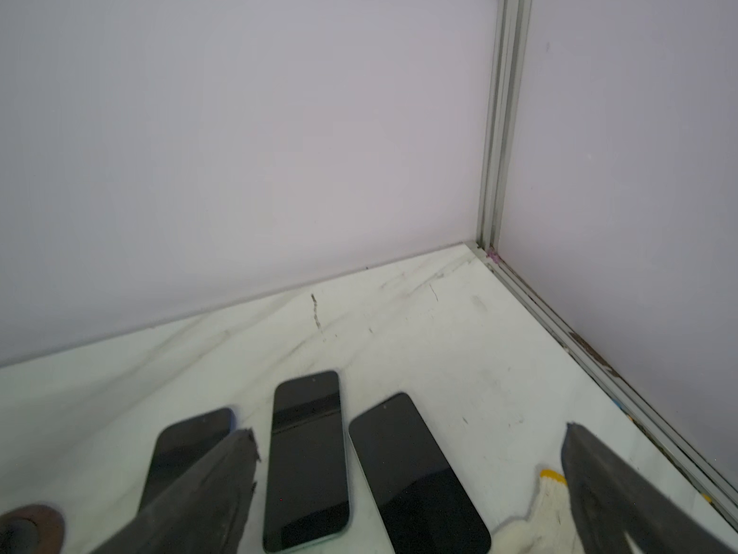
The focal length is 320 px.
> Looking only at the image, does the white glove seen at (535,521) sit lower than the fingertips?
Yes
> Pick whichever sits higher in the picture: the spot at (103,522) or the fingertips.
The fingertips
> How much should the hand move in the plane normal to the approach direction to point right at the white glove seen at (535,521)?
10 cm right; 20 cm down
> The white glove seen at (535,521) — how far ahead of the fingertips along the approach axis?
Around 8 cm
